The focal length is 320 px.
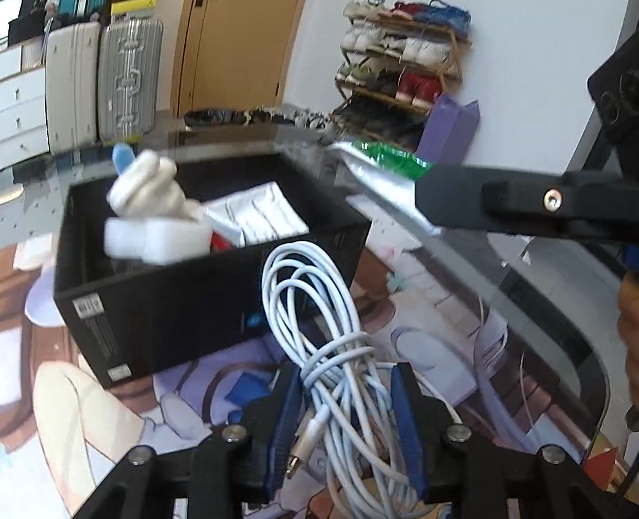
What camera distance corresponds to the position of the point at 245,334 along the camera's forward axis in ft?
0.619

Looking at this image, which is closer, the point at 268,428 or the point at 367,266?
the point at 268,428

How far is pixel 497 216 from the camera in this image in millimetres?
82

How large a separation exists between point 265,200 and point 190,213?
0.182ft

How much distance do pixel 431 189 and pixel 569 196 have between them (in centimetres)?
4.1

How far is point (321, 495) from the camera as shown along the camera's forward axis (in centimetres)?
12.7

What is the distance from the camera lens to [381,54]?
136.8 centimetres

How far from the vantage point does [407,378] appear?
102 millimetres

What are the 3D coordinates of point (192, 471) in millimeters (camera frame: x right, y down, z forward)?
(-31, 48, 59)

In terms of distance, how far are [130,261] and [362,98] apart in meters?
1.876

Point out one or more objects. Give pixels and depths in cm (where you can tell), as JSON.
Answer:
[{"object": "coiled white cable", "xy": [334, 359]}, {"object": "white plush toy", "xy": [150, 191], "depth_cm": 15.4}, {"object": "printed cartoon mat", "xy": [61, 412]}, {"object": "pouch", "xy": [385, 161], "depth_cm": 11.8}, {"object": "shoe rack", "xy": [395, 63], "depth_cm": 137.0}, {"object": "white packet", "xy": [255, 215], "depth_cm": 21.9}]

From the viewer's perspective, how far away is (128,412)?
139mm

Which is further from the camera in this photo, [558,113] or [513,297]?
[558,113]

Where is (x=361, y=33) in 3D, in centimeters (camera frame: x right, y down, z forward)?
(19.2, -121.8, 140.6)

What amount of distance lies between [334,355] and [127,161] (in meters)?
0.146

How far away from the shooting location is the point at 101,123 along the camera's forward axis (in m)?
1.350

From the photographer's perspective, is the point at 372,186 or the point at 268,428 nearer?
the point at 268,428

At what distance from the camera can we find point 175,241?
0.492ft
